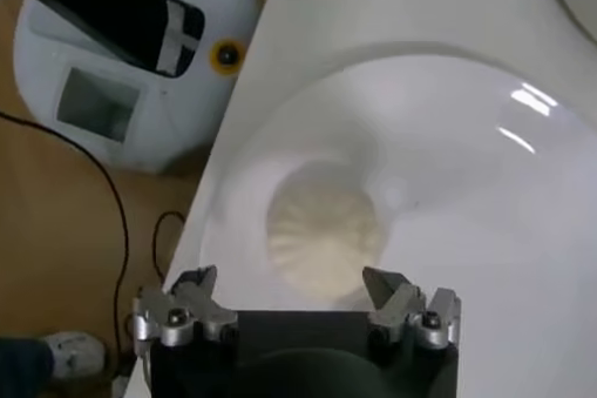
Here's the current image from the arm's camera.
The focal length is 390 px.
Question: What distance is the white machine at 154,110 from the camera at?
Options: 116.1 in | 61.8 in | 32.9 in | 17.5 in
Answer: 32.9 in

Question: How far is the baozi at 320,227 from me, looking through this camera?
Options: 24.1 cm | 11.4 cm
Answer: 24.1 cm

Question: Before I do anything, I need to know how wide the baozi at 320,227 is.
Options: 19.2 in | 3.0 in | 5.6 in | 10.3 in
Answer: 3.0 in

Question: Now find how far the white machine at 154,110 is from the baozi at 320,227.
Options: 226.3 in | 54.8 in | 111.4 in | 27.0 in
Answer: 27.0 in

